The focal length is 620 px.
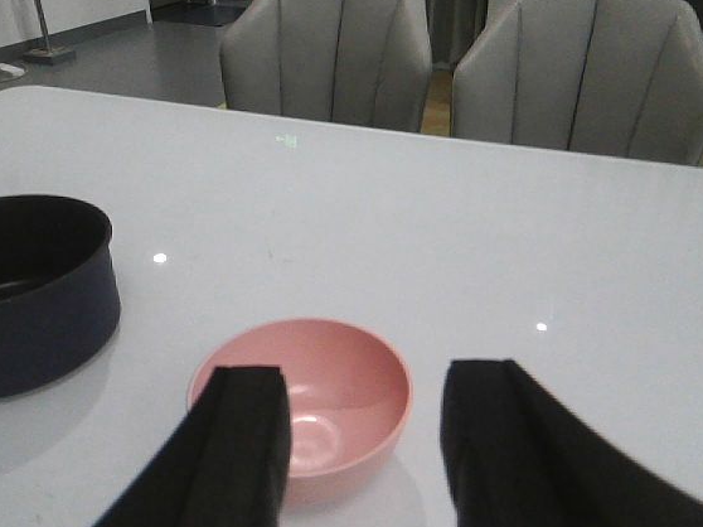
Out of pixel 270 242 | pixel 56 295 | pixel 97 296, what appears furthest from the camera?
pixel 270 242

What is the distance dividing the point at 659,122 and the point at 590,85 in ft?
0.483

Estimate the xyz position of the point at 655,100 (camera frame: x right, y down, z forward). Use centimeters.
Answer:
(53.0, -28.5, 107.9)

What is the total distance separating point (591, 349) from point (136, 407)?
1.135ft

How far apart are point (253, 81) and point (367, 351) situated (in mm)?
1027

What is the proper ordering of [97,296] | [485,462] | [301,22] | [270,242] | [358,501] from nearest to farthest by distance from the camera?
[485,462] < [358,501] < [97,296] < [270,242] < [301,22]

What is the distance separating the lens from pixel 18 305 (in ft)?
1.334

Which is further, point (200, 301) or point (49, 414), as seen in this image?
point (200, 301)

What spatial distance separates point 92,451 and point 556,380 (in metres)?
0.325

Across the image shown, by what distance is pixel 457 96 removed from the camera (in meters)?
1.148

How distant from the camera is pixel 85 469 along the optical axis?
1.286 feet

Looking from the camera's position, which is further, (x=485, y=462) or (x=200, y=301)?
(x=200, y=301)

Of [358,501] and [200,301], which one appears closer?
[358,501]

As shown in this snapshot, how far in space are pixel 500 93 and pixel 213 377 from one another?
3.777 feet

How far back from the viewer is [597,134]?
116.1 centimetres

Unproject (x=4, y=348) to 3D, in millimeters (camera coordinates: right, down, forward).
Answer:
(-230, 56, 418)

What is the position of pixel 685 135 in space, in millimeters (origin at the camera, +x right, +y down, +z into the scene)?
(557, -213, 1035)

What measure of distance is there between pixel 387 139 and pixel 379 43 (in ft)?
1.523

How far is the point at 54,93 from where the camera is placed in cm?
102.4

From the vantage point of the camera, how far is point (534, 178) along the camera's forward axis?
77.1 centimetres

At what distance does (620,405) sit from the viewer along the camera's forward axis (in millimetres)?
447

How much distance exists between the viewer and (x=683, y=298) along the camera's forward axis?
22.06 inches

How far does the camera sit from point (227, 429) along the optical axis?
0.307 feet
